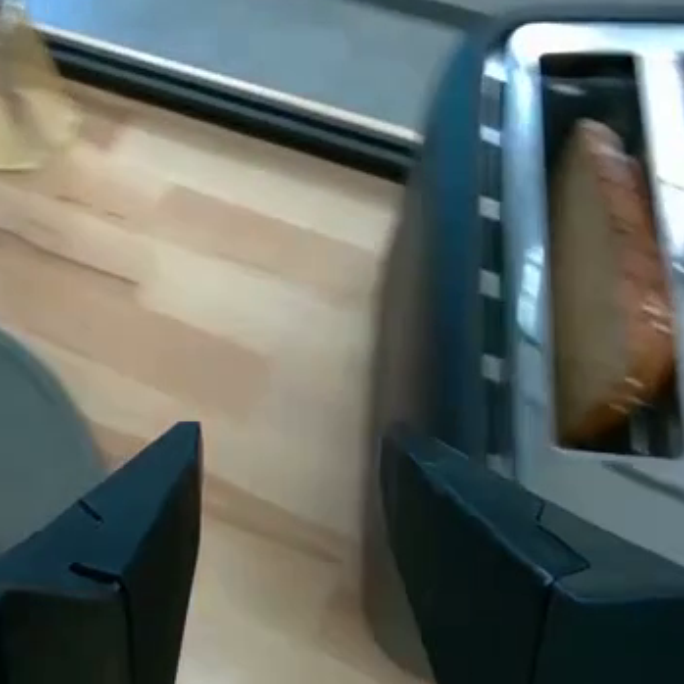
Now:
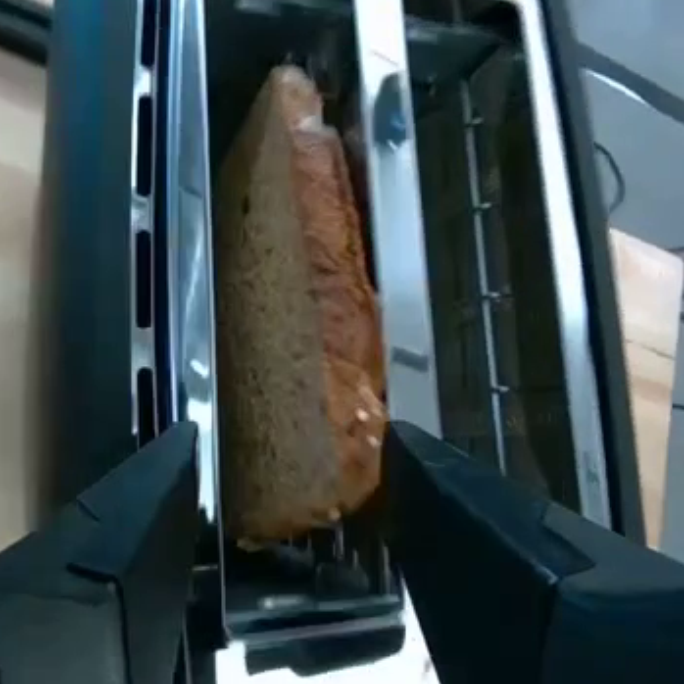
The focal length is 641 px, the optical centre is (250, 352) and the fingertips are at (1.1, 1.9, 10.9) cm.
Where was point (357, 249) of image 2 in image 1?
[646, 220]
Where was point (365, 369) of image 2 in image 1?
[652, 287]
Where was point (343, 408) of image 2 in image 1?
[633, 304]
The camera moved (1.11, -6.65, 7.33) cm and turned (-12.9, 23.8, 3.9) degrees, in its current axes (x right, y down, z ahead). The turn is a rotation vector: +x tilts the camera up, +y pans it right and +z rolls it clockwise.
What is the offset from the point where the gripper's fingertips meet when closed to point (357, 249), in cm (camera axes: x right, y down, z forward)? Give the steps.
In image 1: (646, 220)
Lens distortion: small
Without the rotation = (646, 220) rotated by (12.9, -23.8, -3.9) degrees = (340, 73)
Parallax in y = 73 - 249 = -176 px
Pixels from centre = 73 - 352 = -279 px
Depth = (focal length * move down - pixels from centre * move ahead) / parallax = (641 * (-6.65) - (-279) * 7.33) / (-176) = (-4262.65 - (-2045.07)) / (-176) = -2217.58 / (-176) = 12.6 cm
Right of the camera = (x - centre x) * depth / focal length = (357 - 250) * 12.6 / 641 = 2.1 cm
Down from the camera = (y - centre y) * depth / focal length = (249 - 352) * 12.6 / 641 = -2.0 cm
Offset = (right, down, depth) - fingertips = (2.1, -2.0, 12.6) - (1.1, 1.9, 10.9) = (1.0, -3.9, 1.7) cm
Would closing now pinch that exact spot? no
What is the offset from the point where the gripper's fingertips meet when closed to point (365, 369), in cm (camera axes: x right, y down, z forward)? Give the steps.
In image 1: (652, 287)
Lens distortion: small
Without the rotation = (652, 287) rotated by (12.9, -23.8, -3.9) degrees = (344, 138)
Parallax in y = 138 - 369 = -231 px
Pixels from centre = 138 - 352 = -214 px
Depth = (focal length * move down - pixels from centre * move ahead) / parallax = (641 * (-6.65) - (-214) * 7.33) / (-231) = (-4262.65 - (-1568.62)) / (-231) = -2694.03 / (-231) = 11.7 cm
Right of the camera = (x - centre x) * depth / focal length = (365 - 250) * 11.7 / 641 = 2.1 cm
Down from the camera = (y - centre y) * depth / focal length = (369 - 352) * 11.7 / 641 = 0.3 cm
Offset = (right, down, depth) - fingertips = (2.1, 0.3, 11.7) - (1.1, 1.9, 10.9) = (1.0, -1.6, 0.8) cm
Would closing now pinch that exact spot? maybe
